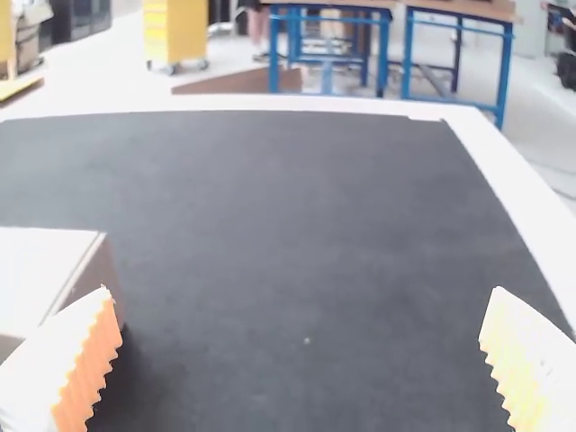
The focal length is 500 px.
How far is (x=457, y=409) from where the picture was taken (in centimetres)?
31.9

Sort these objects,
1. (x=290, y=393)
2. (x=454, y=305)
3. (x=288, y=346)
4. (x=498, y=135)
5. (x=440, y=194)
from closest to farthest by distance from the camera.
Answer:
1. (x=290, y=393)
2. (x=288, y=346)
3. (x=454, y=305)
4. (x=440, y=194)
5. (x=498, y=135)

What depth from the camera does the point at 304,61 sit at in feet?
13.305

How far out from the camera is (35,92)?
4766mm

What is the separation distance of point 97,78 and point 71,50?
2.077 meters

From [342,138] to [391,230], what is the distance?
0.317 meters

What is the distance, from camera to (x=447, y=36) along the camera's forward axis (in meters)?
5.532

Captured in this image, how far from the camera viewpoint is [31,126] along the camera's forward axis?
934mm

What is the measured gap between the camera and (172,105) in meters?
1.017

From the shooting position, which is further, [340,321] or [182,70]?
[182,70]

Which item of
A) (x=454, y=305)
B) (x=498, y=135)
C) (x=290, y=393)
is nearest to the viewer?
(x=290, y=393)

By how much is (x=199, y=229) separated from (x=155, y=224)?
2.18 inches

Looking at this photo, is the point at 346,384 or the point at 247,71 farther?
the point at 247,71

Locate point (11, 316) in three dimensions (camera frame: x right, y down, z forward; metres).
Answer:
(-0.175, 0.055, 0.253)

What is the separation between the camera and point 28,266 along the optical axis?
0.990 ft

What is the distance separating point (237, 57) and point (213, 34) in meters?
1.541

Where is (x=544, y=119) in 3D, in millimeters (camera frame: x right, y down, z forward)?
(2252, -974, 3854)

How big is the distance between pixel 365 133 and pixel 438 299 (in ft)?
1.539

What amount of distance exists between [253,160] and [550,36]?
24.619 feet

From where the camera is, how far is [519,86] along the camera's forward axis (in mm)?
4898

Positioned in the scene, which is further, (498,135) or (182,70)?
(182,70)

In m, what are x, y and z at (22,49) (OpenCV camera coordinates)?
(-3.897, -2.544, 5.582)

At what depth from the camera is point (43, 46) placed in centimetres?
633.9
